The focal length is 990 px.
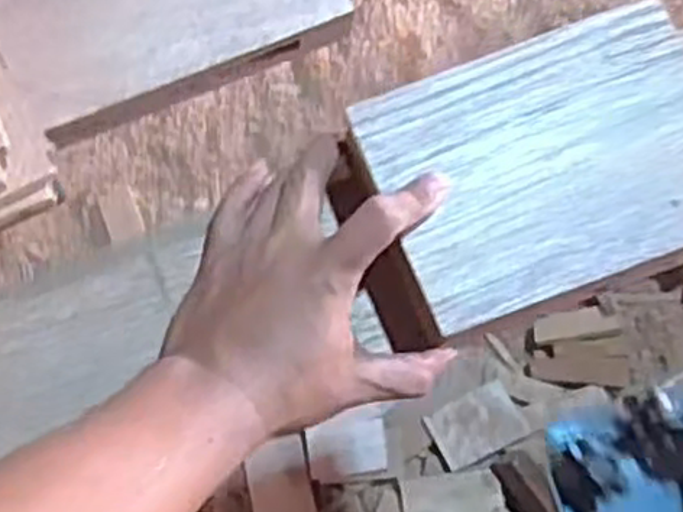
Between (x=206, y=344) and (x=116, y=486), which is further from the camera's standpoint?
(x=206, y=344)

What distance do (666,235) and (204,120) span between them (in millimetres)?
940

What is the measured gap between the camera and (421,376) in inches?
19.96

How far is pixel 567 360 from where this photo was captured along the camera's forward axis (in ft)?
4.240

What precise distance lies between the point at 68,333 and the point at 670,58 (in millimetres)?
349

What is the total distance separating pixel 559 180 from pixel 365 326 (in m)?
0.126

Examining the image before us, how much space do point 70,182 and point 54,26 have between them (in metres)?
0.787

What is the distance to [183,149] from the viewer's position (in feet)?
4.494

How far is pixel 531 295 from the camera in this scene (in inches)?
19.92

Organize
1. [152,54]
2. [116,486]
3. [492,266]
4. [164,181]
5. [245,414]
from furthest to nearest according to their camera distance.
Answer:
[164,181], [152,54], [492,266], [245,414], [116,486]

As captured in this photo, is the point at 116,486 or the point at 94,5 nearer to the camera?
the point at 116,486

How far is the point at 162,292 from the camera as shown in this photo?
53.3cm

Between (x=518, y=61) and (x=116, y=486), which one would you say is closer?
(x=116, y=486)

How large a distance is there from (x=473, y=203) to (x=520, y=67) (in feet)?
0.270

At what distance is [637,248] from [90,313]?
287 mm

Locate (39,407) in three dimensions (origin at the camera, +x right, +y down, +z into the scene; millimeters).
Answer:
(-164, 82, 518)

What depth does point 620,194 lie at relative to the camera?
20.60 inches

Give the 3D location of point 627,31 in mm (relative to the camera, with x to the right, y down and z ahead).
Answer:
(149, -118, 549)

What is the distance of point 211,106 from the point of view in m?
1.375

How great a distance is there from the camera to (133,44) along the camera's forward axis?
1.921 feet

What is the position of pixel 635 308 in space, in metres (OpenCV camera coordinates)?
(0.358, 0.067, 1.263)

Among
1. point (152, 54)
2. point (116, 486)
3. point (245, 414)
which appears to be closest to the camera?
point (116, 486)

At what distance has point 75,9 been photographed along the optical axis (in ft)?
1.925
